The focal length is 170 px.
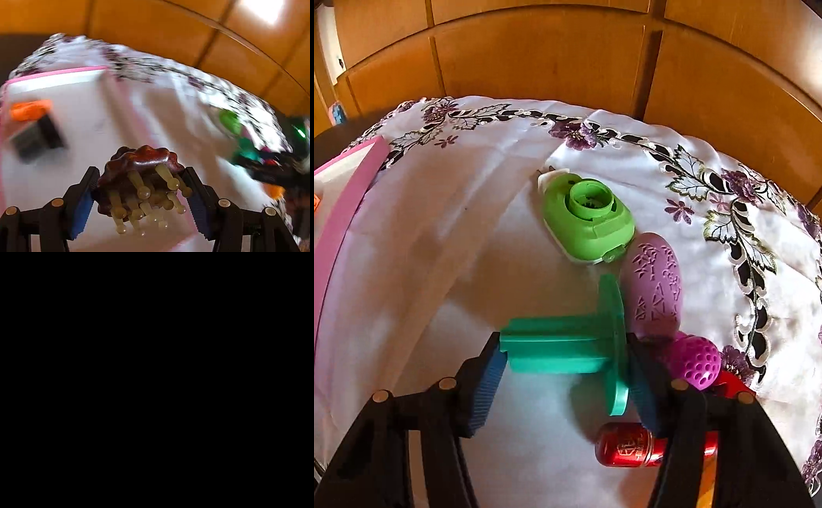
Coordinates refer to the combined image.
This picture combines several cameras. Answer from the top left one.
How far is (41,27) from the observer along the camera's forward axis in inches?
14.13

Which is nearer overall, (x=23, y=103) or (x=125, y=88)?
(x=23, y=103)

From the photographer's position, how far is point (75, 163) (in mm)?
188

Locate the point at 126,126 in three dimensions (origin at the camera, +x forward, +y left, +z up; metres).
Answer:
(0.249, 0.043, -0.001)

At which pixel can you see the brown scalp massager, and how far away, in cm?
(141,177), 9.3 cm

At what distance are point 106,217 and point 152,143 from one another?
12.6 centimetres

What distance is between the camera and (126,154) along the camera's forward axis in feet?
0.31

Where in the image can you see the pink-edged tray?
(54,73)

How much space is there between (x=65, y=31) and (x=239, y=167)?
1.907 ft

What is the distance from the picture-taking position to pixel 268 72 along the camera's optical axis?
0.56 m

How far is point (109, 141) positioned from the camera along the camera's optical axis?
22.6 cm

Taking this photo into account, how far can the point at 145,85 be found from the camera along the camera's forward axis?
1.099ft

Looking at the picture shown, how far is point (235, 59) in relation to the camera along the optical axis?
0.52 m

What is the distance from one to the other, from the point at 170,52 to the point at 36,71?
0.39m

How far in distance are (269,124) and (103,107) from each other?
54.2 centimetres

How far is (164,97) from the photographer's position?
33.6 centimetres

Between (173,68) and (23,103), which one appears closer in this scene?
(23,103)

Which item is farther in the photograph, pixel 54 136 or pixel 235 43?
pixel 235 43

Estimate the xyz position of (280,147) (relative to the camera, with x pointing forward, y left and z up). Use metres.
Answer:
(0.437, -0.419, -0.072)
